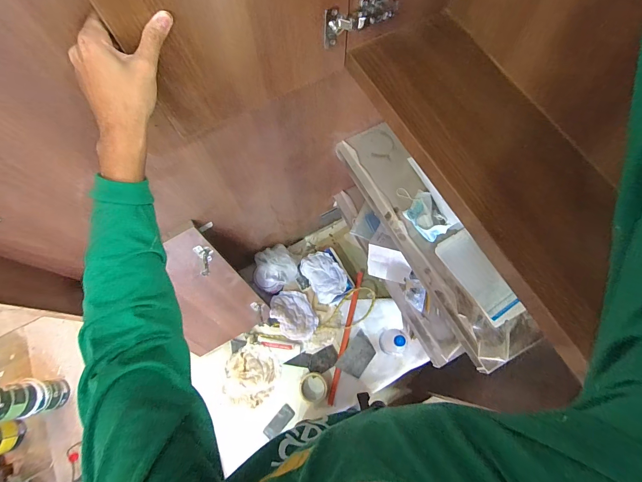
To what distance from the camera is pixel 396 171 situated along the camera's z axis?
808 mm

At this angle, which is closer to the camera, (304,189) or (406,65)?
(406,65)

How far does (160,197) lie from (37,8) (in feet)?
1.253

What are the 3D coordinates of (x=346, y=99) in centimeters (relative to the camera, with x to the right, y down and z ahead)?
(5.7, -30.9, 70.5)

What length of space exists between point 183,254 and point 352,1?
0.674m

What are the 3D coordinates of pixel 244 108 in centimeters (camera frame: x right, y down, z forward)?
(-13.2, -22.7, 55.3)

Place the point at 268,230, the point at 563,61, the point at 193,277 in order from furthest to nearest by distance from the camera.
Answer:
the point at 268,230
the point at 193,277
the point at 563,61

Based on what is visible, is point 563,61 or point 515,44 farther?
point 515,44

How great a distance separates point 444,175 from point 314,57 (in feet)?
0.918

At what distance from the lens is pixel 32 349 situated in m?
1.639

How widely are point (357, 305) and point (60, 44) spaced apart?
1042mm

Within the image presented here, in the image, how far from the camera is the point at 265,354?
1117 millimetres

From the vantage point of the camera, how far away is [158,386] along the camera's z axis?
320 millimetres

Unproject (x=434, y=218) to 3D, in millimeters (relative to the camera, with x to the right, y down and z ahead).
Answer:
(261, -52, 742)

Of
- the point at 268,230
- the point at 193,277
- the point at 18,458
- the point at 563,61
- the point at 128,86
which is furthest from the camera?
the point at 18,458

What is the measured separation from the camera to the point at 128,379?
0.318 meters

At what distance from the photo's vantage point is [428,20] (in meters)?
0.561

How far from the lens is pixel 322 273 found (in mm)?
1149

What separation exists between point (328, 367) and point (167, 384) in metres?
0.865

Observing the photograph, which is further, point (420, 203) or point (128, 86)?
point (420, 203)

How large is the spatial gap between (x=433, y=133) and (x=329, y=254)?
735 millimetres

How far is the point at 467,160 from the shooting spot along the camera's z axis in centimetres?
48.8

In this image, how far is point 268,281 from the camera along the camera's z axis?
1118mm
